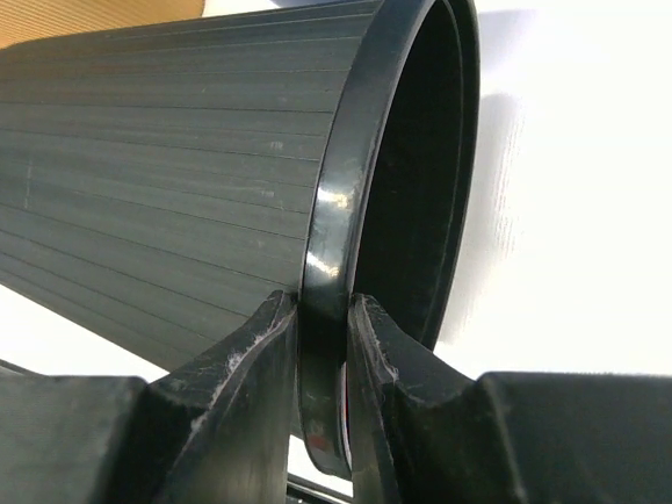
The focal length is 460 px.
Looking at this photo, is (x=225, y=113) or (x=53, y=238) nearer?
(x=225, y=113)

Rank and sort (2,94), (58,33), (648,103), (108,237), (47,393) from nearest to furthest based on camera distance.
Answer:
(47,393) → (108,237) → (2,94) → (648,103) → (58,33)

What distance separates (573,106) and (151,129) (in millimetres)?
274

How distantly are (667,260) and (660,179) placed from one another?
0.052 m

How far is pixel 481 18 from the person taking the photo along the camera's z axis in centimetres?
33.1

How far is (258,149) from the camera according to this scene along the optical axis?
6.02 inches

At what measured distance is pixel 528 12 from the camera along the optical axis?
1.044 ft

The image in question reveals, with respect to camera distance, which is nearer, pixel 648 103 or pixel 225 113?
pixel 225 113

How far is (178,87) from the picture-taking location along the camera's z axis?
175mm

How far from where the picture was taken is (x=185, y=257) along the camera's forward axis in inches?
6.38

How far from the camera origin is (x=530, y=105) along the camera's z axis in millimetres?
320

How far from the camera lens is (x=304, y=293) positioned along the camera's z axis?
13.0cm

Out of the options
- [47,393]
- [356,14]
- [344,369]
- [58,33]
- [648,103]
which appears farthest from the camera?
[58,33]

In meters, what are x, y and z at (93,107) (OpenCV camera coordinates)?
(-0.106, -0.063, 0.195)

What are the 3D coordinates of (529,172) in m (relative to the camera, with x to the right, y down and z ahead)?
(0.137, -0.056, 0.321)

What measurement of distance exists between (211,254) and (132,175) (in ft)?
0.168

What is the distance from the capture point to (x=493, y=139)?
33.0 centimetres

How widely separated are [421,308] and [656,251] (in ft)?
0.519

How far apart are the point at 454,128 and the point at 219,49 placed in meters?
0.147

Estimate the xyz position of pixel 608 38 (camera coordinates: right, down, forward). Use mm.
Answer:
(181, -141, 300)

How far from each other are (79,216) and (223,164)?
0.254ft

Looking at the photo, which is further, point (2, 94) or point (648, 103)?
point (648, 103)

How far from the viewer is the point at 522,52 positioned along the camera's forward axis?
12.62 inches
